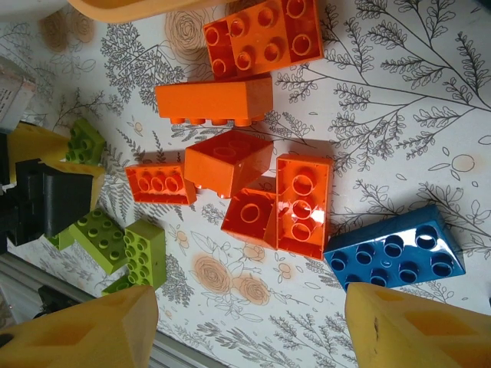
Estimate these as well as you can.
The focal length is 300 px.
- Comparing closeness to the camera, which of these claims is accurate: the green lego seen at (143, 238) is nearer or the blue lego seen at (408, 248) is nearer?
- the blue lego is nearer
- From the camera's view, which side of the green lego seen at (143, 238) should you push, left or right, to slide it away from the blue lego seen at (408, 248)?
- right
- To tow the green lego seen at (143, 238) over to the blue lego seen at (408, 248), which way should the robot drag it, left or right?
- right
